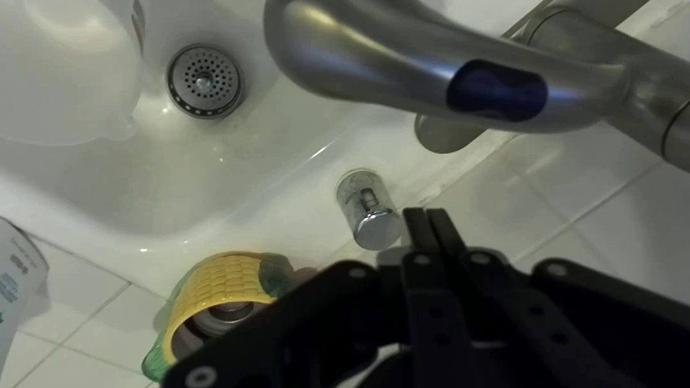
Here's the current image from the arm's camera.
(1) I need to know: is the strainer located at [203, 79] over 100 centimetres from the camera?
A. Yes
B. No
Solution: B.
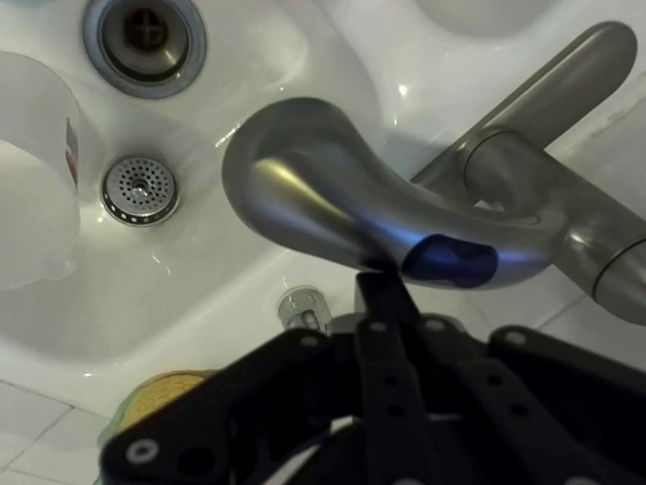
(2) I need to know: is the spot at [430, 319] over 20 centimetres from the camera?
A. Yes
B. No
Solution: B.
